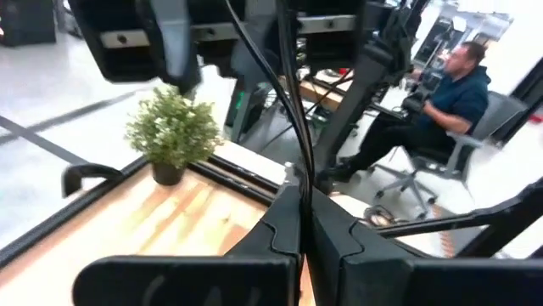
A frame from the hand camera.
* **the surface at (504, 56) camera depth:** 3.84 m.
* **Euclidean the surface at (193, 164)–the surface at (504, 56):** 4.90 m.
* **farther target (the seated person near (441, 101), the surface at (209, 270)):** The seated person near (441, 101).
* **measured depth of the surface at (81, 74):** 2.61 m.
